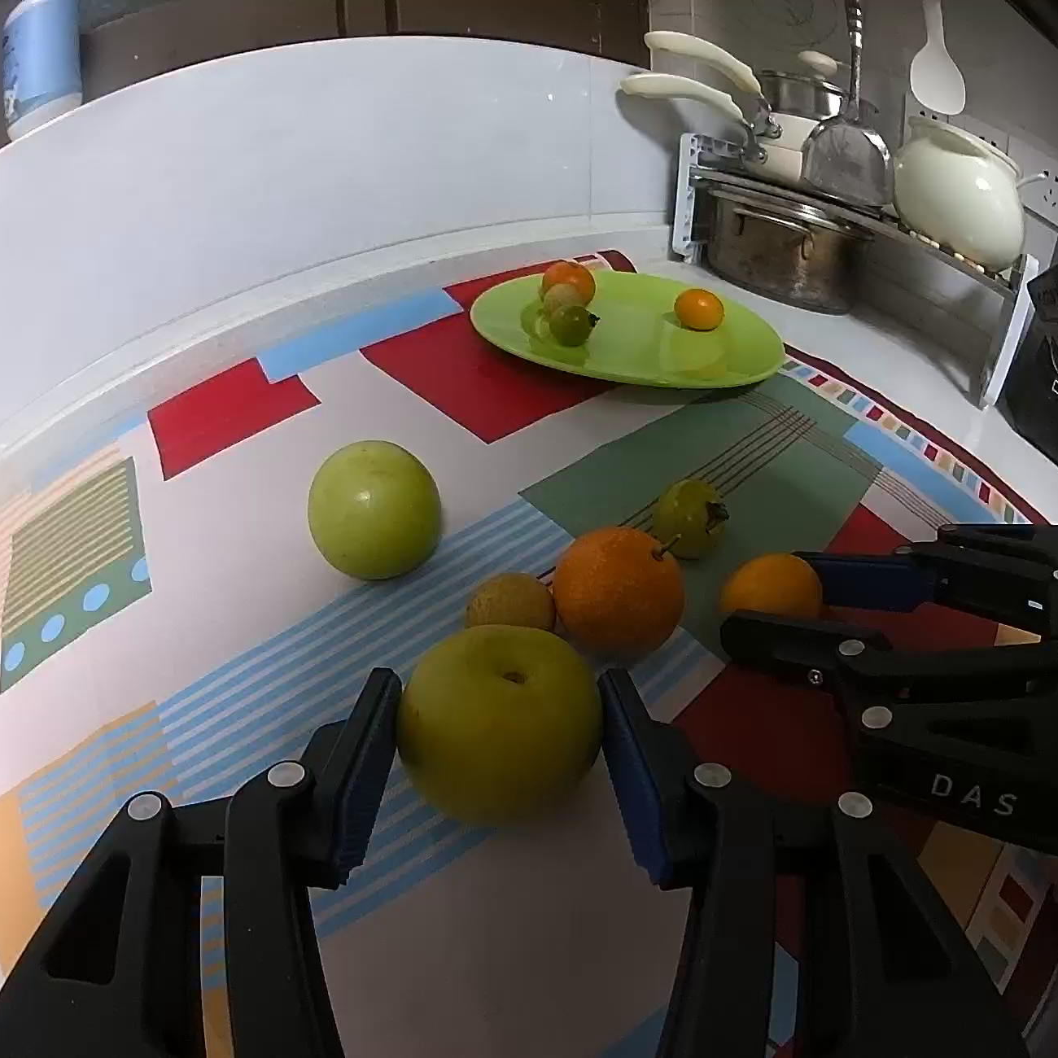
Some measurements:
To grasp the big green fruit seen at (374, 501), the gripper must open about 0.046 m.
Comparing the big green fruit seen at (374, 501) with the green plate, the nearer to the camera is the big green fruit.
